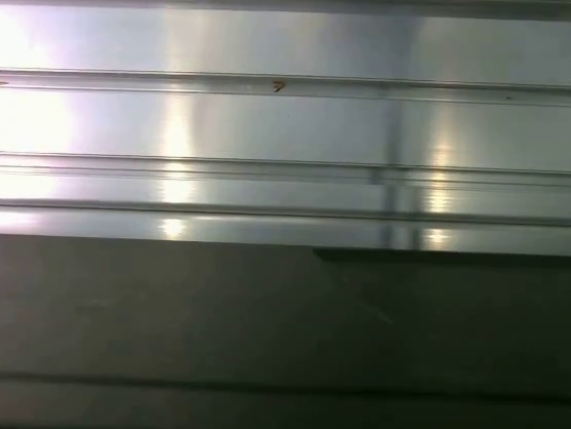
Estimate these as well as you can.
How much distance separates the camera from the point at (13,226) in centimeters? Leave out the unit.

21.0

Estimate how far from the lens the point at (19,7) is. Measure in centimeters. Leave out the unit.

19.3

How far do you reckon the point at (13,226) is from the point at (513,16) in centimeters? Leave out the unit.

27.0

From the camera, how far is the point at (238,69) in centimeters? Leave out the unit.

19.6

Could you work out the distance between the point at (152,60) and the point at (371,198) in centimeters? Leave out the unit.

12.8

